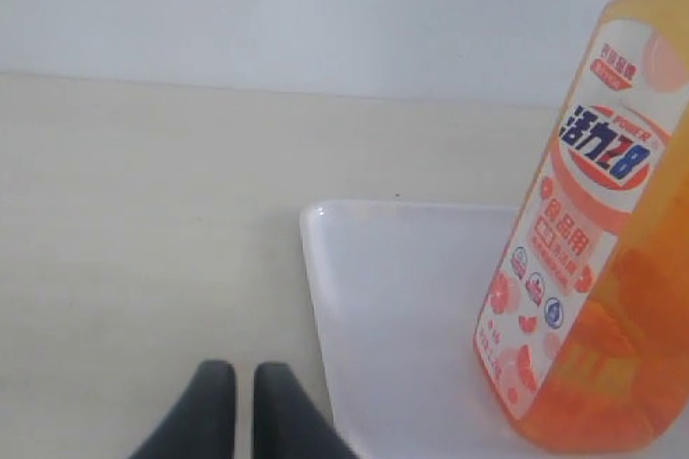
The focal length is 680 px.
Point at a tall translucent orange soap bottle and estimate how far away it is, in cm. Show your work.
Position in the image: (590, 328)
Edge pixels: (589, 43), (589, 452)
Size in pixels = 452 − 43 = 409 px
Physical size ≈ 18.6 cm
Distance = focal length × physical size / size in pixels = 680 × 18.6 / 409 = 30.9 cm
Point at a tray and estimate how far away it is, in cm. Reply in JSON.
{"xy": [399, 272], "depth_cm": 43.3}
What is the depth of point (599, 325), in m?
0.28
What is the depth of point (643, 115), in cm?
24.5
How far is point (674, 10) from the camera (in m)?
0.23
